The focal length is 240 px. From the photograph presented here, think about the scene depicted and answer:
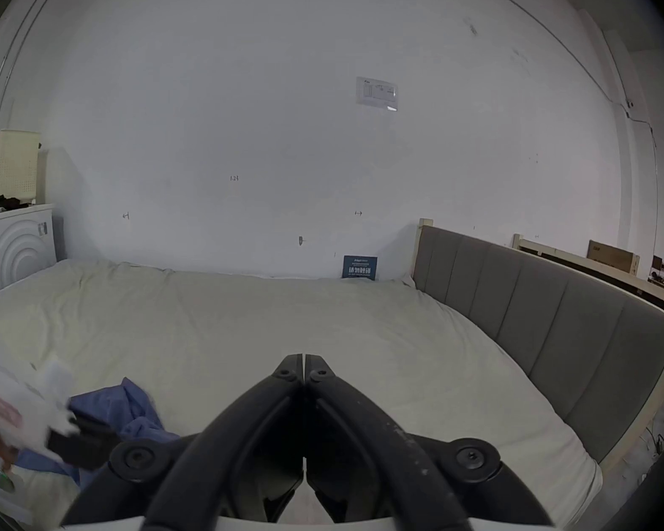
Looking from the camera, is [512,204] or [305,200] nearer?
[305,200]

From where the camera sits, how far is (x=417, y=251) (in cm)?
116.0

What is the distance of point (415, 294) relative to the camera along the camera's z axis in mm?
1019

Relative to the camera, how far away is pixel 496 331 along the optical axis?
0.59 meters

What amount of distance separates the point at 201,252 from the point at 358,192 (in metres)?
0.84

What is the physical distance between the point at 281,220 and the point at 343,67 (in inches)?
34.01

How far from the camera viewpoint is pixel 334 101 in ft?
3.25

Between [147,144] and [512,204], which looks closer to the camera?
[147,144]

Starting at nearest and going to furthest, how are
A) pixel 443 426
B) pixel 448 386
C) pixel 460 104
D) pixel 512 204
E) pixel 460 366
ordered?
pixel 443 426, pixel 448 386, pixel 460 366, pixel 460 104, pixel 512 204

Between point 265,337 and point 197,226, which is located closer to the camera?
point 265,337

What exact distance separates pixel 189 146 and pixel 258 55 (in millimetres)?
596

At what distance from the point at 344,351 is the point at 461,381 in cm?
30.3

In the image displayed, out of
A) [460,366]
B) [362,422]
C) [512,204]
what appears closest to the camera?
[362,422]

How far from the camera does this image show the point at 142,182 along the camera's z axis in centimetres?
92.9

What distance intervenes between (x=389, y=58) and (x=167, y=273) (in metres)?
1.59

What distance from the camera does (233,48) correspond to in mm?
812

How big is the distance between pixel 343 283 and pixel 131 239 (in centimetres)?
116.5

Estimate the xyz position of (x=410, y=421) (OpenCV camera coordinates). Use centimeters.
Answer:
(15.4, 29.6, 38.2)

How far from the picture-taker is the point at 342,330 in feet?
2.27

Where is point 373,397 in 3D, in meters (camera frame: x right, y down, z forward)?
(0.089, 0.271, 0.446)

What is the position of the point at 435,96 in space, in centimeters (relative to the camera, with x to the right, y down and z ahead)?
(60.7, -92.4, 104.9)

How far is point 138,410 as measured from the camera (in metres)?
0.28

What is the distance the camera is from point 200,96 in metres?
0.87
